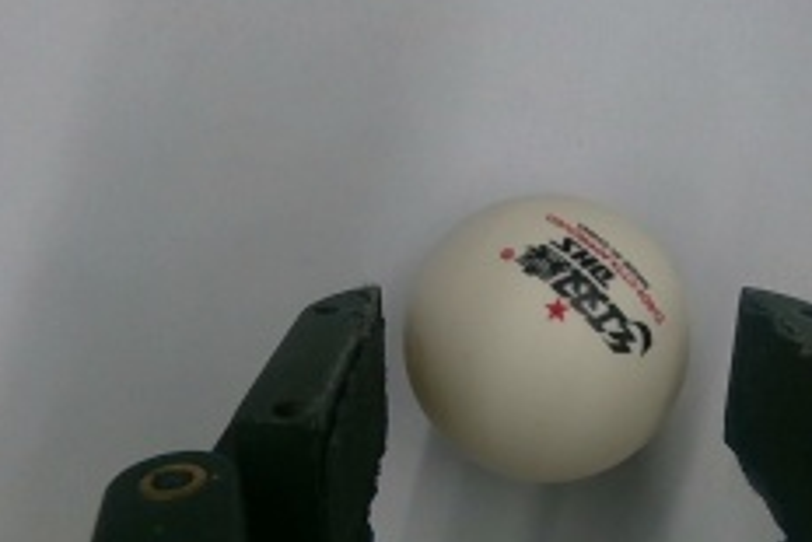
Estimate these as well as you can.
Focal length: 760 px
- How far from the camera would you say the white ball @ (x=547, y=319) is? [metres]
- That's 0.084 m.
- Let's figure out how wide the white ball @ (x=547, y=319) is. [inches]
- Approximately 1.3 in.
